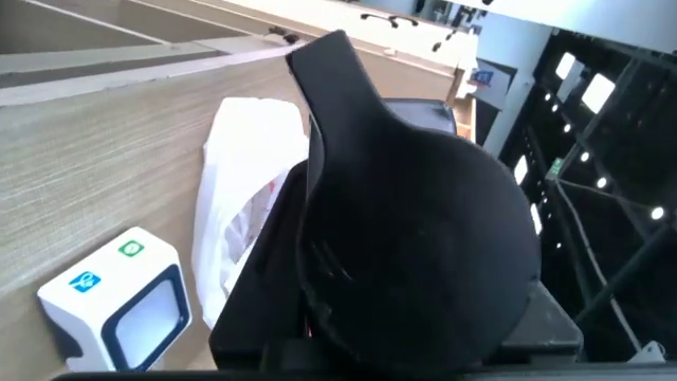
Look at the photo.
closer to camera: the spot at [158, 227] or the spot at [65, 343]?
The spot at [65, 343].

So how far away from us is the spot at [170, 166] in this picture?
0.362m.

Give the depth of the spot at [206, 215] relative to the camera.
0.397m.

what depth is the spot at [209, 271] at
0.408m.

